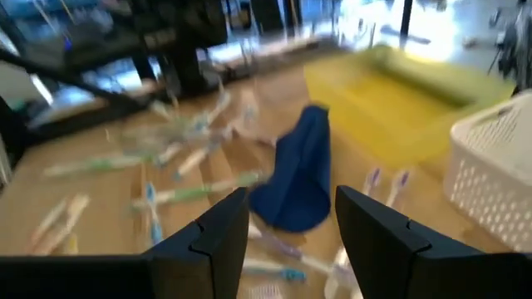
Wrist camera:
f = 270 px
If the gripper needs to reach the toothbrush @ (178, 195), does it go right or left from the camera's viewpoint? Left
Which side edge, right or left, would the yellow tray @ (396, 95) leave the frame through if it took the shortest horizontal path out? Right
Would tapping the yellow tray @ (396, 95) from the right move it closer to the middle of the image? Yes
